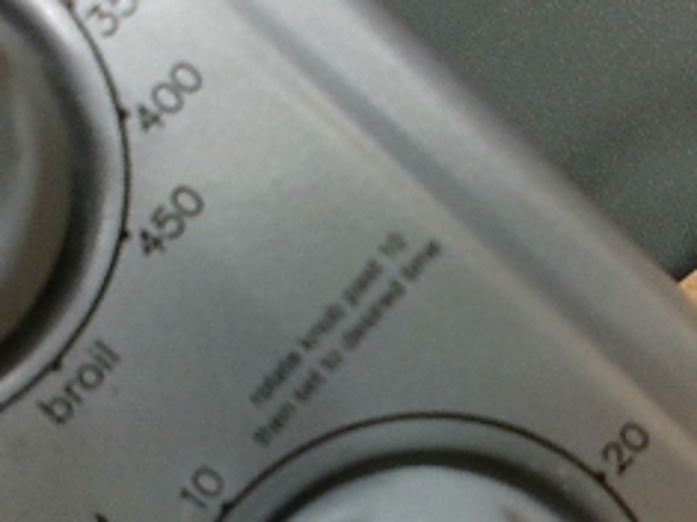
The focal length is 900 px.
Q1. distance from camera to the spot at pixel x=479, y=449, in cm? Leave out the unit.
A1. 7.5

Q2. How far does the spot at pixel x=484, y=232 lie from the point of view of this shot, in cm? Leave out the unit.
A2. 7.4

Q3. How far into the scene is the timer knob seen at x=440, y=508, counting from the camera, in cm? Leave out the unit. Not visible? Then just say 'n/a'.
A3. 7.0

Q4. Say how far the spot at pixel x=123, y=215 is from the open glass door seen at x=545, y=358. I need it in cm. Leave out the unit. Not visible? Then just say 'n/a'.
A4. n/a

